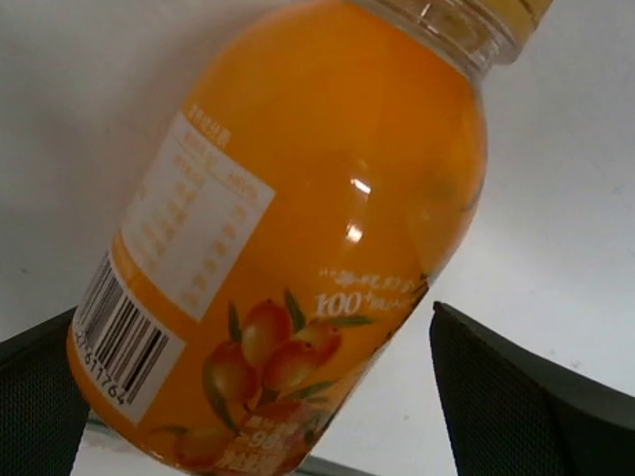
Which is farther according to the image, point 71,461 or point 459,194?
point 71,461

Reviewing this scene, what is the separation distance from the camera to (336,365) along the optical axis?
100 millimetres

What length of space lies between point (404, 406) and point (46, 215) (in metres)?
0.17

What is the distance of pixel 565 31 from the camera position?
0.14 metres

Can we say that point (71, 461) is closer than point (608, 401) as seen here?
No

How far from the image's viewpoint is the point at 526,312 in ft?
0.71

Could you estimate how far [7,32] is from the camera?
11.2 cm

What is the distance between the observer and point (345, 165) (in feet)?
0.30

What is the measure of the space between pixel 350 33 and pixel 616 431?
0.07 m

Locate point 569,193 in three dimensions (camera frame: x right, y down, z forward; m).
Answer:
(0.083, -0.015, 0.182)

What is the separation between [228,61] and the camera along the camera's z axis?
0.334 ft

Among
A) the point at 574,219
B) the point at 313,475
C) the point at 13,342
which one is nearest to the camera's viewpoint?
the point at 13,342

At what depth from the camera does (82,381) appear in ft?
0.35

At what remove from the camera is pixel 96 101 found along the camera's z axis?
12.6cm

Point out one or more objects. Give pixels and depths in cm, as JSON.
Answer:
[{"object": "orange bottle", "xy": [291, 233], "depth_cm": 9.1}]

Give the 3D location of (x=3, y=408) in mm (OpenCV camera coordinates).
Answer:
(-57, 31, 94)

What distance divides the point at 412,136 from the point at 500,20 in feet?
0.08
